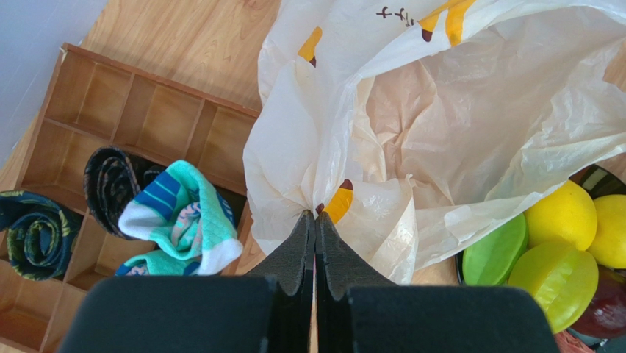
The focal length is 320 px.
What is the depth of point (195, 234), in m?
0.309
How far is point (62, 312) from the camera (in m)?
0.363
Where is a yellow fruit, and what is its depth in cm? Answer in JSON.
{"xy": [607, 249], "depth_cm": 31.9}
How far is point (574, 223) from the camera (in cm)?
31.0
